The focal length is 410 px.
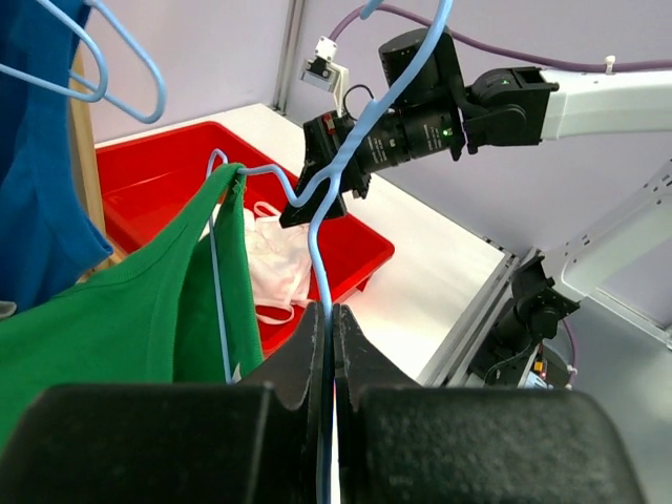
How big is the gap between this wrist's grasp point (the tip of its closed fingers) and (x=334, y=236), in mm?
544

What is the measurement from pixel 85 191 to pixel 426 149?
0.359 m

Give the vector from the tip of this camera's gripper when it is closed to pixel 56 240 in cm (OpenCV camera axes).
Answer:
(-20.3, -3.0, 14.6)

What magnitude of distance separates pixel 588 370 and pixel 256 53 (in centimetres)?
93.4

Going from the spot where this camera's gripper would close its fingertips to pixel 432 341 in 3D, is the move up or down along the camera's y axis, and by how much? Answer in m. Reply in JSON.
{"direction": "down", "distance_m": 0.111}

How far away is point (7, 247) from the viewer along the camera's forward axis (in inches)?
11.17

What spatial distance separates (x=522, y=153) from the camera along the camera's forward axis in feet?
2.657

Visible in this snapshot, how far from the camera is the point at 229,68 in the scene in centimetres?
91.1

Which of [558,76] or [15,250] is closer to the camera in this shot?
[15,250]

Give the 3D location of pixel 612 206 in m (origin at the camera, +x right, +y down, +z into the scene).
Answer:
(0.514, -0.092, 0.757)

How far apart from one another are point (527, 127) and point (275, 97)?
2.756 ft

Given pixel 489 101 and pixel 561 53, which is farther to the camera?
pixel 561 53

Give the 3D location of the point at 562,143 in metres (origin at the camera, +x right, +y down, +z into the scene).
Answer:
(0.421, -0.211, 0.759)

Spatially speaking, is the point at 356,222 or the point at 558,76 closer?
the point at 558,76

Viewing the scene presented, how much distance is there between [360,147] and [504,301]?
448mm

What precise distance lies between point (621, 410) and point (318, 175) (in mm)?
581

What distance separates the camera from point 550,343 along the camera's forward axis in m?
0.678

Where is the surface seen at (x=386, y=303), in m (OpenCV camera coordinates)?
(0.079, 0.077, 0.651)

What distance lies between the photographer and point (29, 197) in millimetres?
264

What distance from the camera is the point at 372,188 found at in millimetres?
891

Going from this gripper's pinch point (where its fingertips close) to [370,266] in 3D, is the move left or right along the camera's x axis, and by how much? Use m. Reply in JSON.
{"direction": "right", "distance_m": 0.049}

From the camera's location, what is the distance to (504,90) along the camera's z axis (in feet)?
1.214

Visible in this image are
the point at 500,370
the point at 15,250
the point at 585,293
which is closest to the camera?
the point at 15,250

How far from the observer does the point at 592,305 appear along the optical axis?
787 millimetres

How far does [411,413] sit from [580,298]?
58.4 centimetres

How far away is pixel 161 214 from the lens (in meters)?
0.658

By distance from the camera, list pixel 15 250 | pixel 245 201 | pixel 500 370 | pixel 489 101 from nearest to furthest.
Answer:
pixel 15 250 < pixel 489 101 < pixel 500 370 < pixel 245 201
